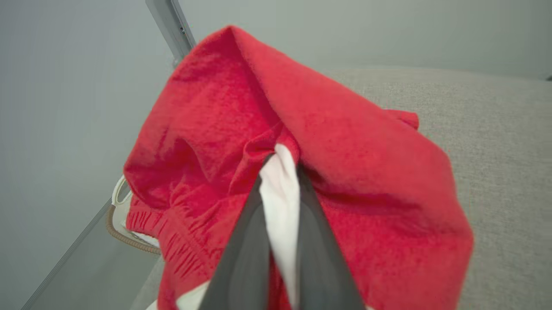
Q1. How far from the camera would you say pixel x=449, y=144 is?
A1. 19.7 centimetres

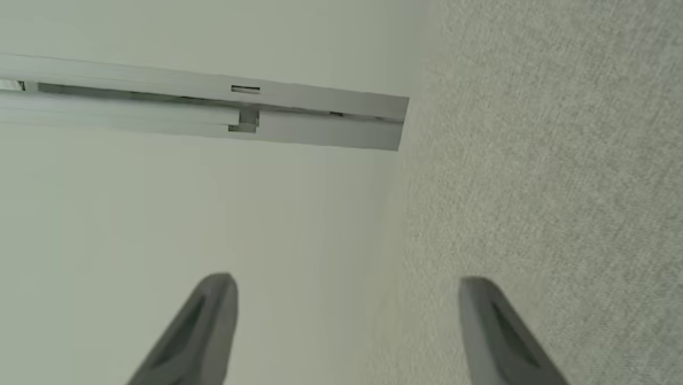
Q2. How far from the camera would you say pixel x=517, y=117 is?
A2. 25.4 centimetres

